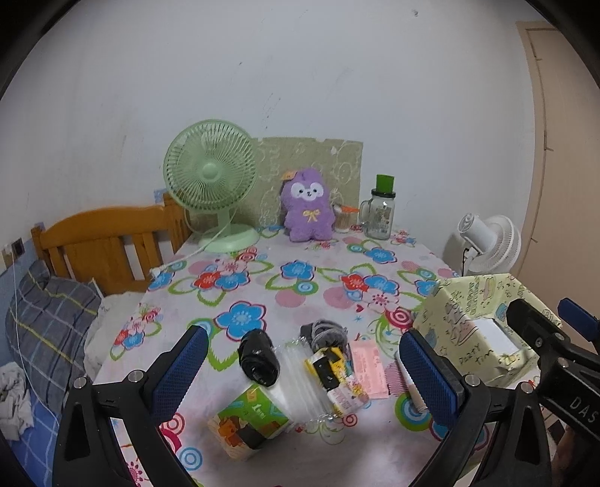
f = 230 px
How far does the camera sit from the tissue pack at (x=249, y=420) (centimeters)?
17.1cm
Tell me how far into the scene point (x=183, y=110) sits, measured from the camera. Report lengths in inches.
20.8in
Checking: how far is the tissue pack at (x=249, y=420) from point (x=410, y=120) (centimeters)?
88.1cm
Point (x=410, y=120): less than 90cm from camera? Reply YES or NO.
YES
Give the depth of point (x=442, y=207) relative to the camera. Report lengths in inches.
31.0in
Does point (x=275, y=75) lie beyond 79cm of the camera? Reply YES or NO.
NO
